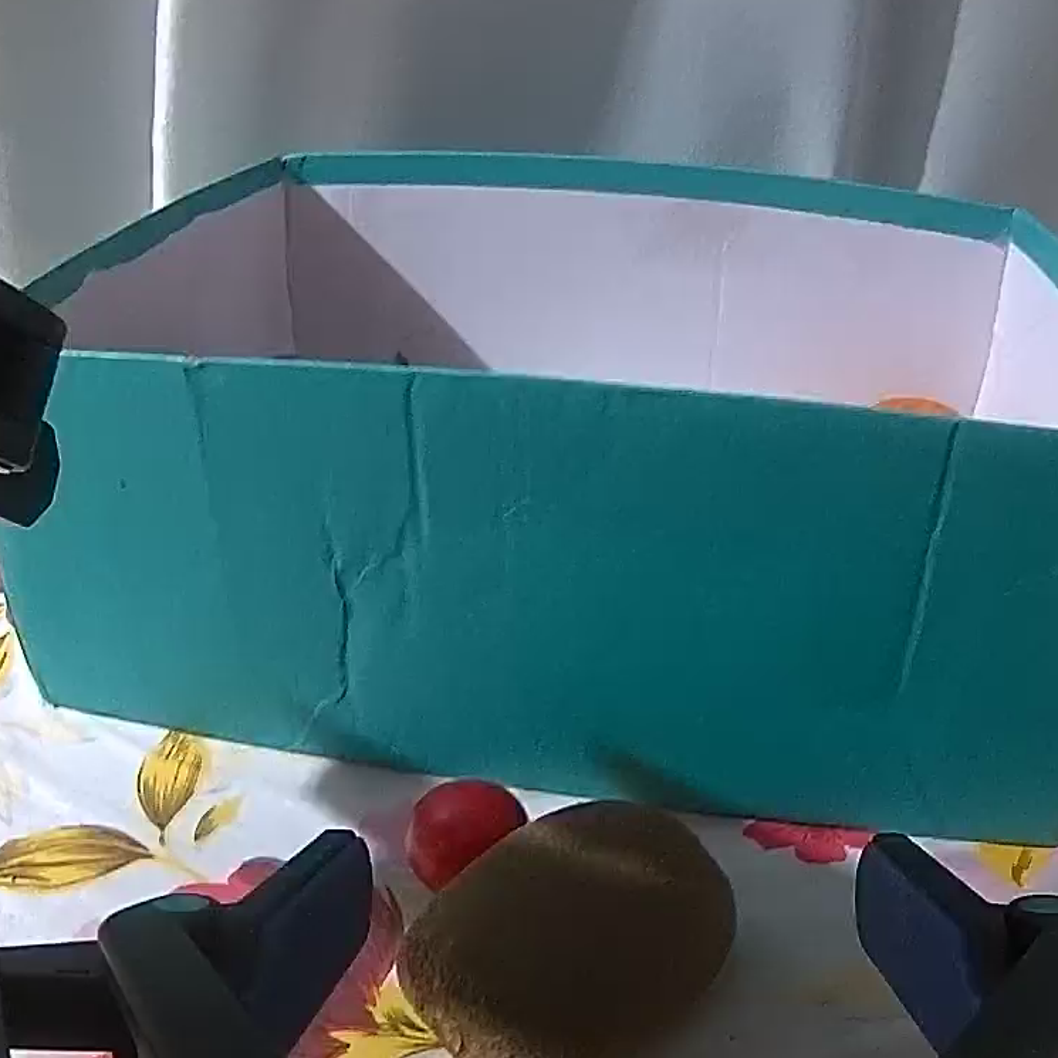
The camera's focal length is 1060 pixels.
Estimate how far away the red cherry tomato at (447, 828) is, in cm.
22.8
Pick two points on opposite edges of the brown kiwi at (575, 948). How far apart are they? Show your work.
True span ≈ 4.7 cm
Edges: (499, 842), (642, 1042)
Span in pixels = √((642 - 499)² + (1042 - 842)²) = 246 px
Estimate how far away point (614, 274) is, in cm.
38.8
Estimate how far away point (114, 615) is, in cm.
24.9
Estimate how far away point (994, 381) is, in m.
0.37
